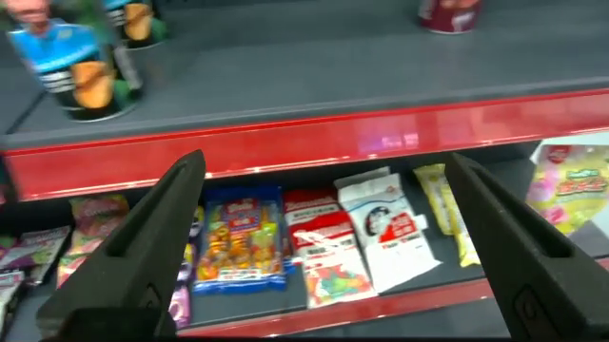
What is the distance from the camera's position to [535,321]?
7.8cm

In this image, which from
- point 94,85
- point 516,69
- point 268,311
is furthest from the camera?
point 268,311

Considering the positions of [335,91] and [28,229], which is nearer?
[335,91]

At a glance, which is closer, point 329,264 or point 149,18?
point 149,18

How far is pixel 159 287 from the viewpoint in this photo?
85 millimetres

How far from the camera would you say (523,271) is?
0.082 metres

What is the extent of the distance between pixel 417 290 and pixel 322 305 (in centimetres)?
18.0

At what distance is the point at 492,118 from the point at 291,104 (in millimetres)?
171

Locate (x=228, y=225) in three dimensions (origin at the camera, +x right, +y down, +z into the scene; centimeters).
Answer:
(-14.6, 9.4, 62.2)

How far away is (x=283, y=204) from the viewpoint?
691 mm

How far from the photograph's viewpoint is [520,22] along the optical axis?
377 millimetres

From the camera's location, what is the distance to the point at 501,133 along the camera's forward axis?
268 millimetres

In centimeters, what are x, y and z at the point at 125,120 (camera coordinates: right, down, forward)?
(-14.1, -4.7, 24.8)

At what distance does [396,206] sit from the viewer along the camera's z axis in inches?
25.04

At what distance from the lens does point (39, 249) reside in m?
0.637

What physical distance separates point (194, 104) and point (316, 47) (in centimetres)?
15.3

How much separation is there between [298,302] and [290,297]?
16 mm

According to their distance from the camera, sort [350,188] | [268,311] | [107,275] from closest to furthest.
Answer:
[107,275] < [268,311] < [350,188]

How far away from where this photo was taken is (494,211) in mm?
94

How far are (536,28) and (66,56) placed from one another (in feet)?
1.543

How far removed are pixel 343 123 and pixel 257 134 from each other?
0.224ft

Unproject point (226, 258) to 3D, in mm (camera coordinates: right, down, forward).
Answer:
(-139, 149, 577)

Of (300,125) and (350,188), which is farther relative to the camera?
(350,188)
